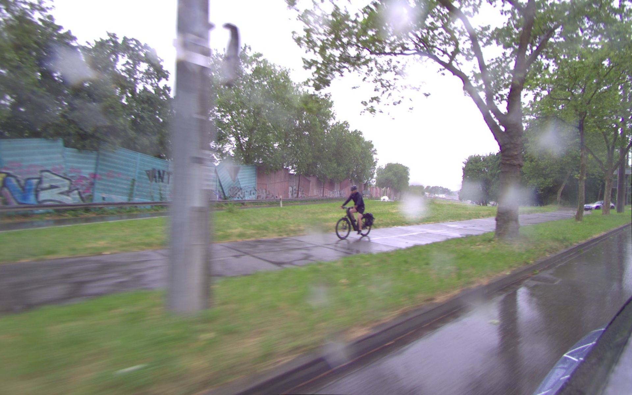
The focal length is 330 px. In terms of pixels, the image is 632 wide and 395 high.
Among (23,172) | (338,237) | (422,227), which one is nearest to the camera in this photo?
(338,237)

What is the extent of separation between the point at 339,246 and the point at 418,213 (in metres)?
16.7

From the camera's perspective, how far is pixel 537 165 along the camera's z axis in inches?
2337

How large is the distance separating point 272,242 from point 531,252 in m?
6.60

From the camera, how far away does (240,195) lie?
125ft

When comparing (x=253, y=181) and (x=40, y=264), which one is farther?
(x=253, y=181)

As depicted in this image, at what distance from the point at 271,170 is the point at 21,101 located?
27.2m

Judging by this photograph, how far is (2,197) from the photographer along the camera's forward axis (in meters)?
17.7

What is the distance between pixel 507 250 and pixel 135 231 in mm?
12060

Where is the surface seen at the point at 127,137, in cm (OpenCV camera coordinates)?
(-1567, -458, 2784)

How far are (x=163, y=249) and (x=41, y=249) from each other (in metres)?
2.71

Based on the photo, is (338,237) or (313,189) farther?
(313,189)

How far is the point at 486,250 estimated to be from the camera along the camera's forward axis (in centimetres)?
850

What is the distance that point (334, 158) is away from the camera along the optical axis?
71657mm

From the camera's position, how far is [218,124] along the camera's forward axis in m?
35.7

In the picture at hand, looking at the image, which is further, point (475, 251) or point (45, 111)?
point (45, 111)

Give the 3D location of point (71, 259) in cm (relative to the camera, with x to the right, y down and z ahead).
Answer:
(-514, 136, 700)

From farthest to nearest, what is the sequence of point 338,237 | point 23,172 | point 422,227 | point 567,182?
point 567,182, point 23,172, point 422,227, point 338,237

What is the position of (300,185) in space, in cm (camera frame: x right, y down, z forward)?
(-189, -129, 5321)

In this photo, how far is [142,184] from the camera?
1016 inches

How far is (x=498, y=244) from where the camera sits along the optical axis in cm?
904

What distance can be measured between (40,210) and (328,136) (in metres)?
44.9

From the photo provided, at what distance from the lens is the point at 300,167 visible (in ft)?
179
